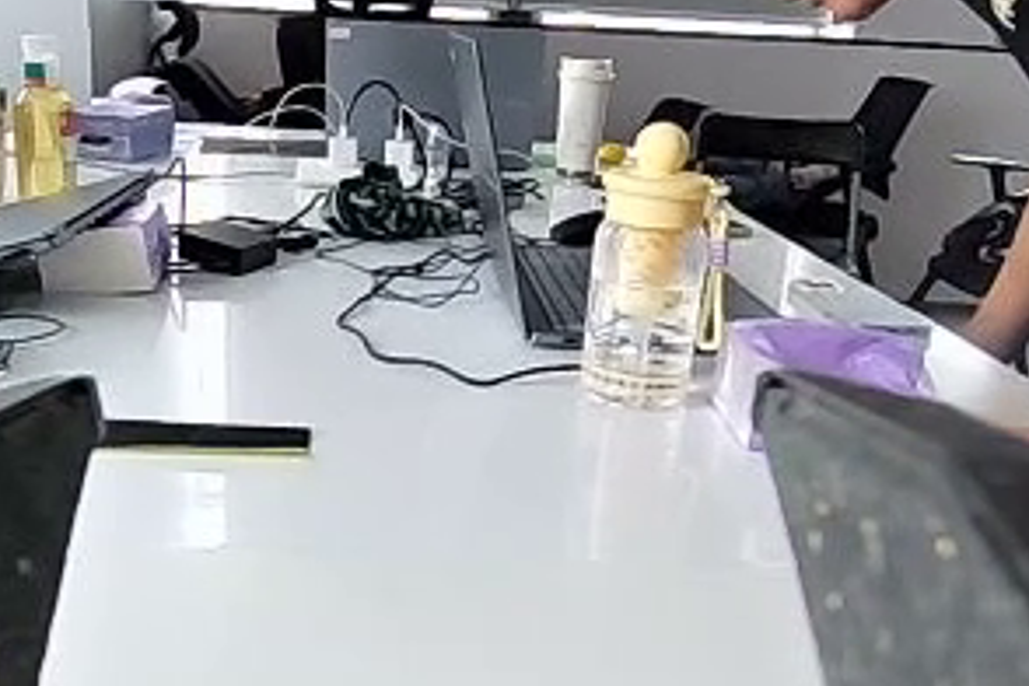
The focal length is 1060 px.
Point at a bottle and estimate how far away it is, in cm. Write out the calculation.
Position in the image: (649, 253)
Edge pixels: (635, 403), (666, 125)
Span in pixels = √((666 − 635)² + (403 − 125)²) = 280 px
True span ≈ 18.5 cm
Distance from the camera = focal length × true span ÷ span in pixels = 1060 × 18.5 ÷ 280 = 70.0 cm
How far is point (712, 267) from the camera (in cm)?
70.2
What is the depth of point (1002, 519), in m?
0.066
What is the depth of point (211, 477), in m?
0.576
